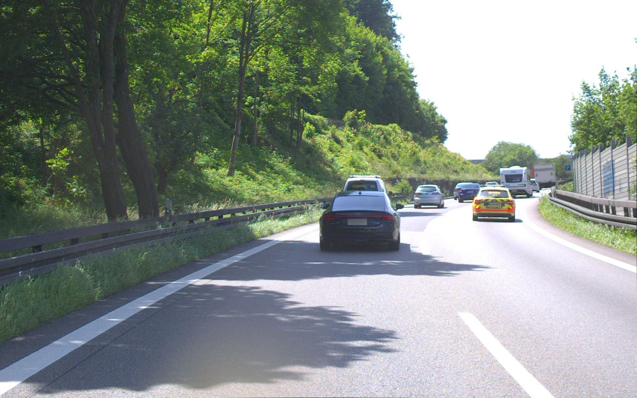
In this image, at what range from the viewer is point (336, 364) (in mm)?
9797

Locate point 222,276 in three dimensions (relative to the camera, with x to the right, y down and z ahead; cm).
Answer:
(-157, 136, 1896)

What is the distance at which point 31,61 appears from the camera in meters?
28.7

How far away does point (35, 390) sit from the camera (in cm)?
844

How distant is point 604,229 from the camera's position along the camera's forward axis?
34.6 meters

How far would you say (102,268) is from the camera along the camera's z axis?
15.5m

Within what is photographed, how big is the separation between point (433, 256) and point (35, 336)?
1469cm

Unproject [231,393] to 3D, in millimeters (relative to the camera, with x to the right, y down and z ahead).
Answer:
(-622, 1443, 8335)

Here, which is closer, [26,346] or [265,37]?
[26,346]

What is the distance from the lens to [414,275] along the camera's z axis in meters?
19.6

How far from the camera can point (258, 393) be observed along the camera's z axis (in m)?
8.39

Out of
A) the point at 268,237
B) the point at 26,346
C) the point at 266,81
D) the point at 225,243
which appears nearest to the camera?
the point at 26,346

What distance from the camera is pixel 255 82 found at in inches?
2567

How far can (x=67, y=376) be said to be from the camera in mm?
8885

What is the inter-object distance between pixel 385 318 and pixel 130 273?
4635mm

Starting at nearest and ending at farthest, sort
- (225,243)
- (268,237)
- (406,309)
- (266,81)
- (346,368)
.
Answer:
(346,368) → (406,309) → (225,243) → (268,237) → (266,81)

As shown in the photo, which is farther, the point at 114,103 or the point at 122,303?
the point at 114,103

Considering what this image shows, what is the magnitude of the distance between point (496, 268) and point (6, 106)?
13998 mm

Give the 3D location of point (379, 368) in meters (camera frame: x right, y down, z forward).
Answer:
(0.53, 1.46, 9.58)

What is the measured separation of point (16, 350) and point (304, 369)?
2.82m

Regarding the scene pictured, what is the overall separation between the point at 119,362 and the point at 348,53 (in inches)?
2221

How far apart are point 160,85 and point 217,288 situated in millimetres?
38053

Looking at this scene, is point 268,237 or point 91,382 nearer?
point 91,382
